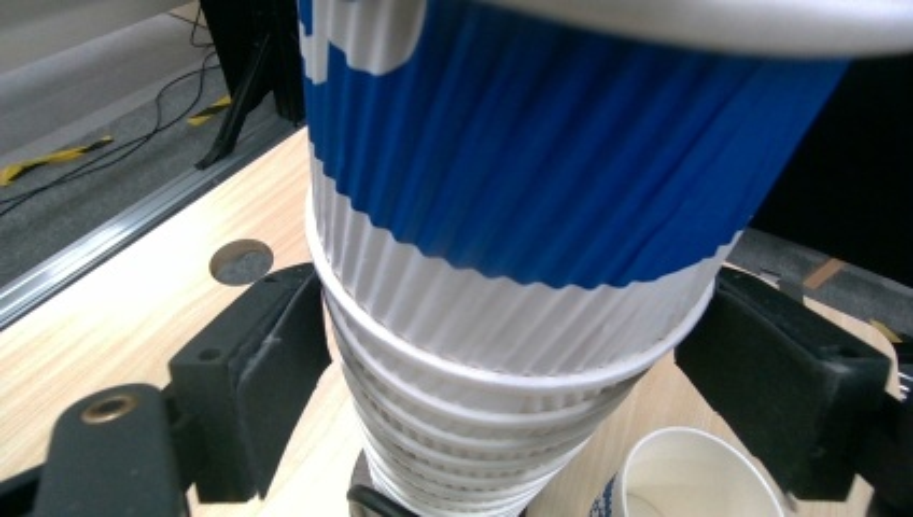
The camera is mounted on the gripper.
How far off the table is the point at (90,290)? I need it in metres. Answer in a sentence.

Measured up from the table, the point at (90,290) is at 0.000 m.

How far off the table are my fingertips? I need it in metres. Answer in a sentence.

The fingertips are 0.226 m off the table.

